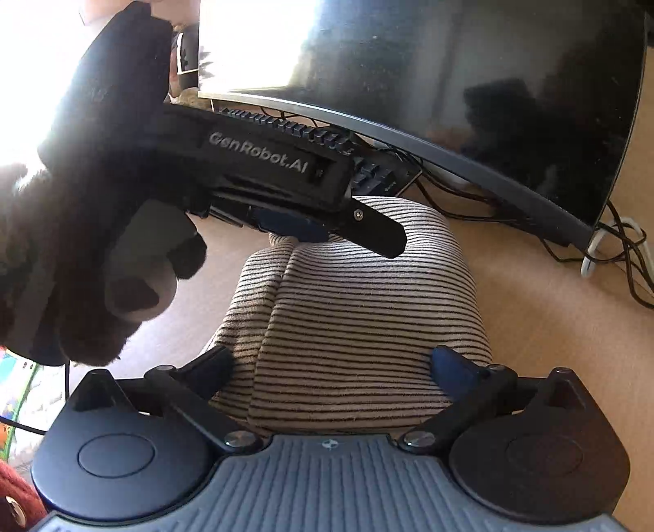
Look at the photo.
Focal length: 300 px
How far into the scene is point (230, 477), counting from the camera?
It's about 1.8 in away.

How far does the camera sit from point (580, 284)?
Around 9.2 in.

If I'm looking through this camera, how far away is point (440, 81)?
Point (440, 81) sits about 8.4 in away.

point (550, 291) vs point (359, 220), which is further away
I think point (550, 291).

